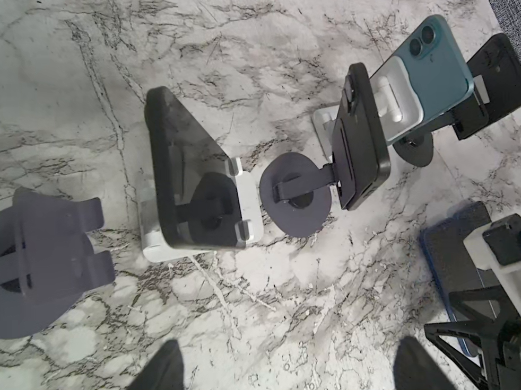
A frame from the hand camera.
Looking at this shot, is the white stand @ (150,249) on the right side of the fingertips? (yes/no) No
Judging by depth from the camera, is the white stand @ (150,249) farther or closer than the phone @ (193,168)? Farther
Does a move to the right take the gripper toward the phone? (yes/no) No
Against the phone, is the white stand @ (150,249) down or up in the picture? Down
